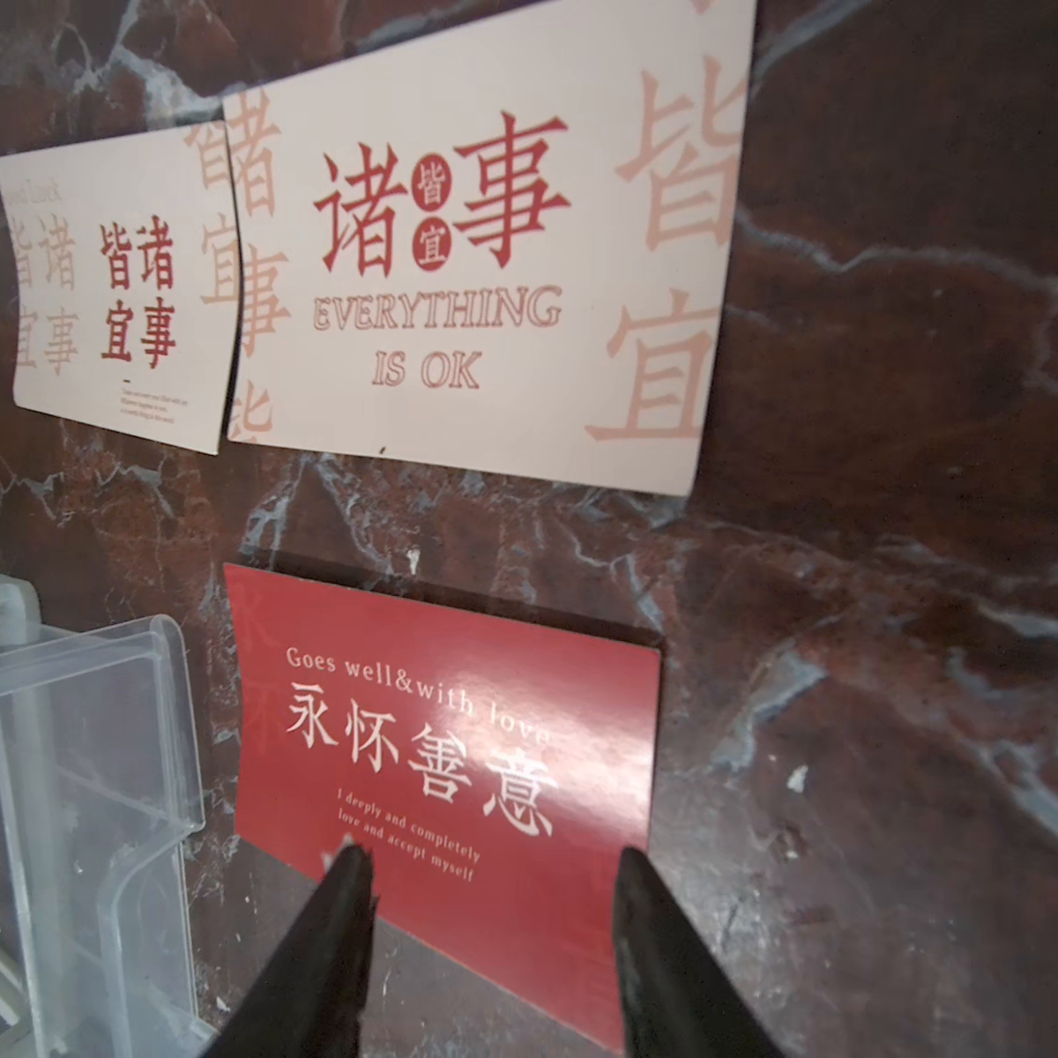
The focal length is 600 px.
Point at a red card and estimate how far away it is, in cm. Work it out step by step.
Pixel: (443, 733)
Opposite edges: (400, 927), (462, 611)
Apparent span = sqrt((462 - 400)^2 + (927 - 611)^2) = 322 px
Real span: about 9.6 cm
Distance from the camera = focal length * real span / apparent span = 600 * 9.6 / 322 = 17.9 cm
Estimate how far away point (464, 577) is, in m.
0.16
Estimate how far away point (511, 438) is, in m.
0.14
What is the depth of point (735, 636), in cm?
12.6
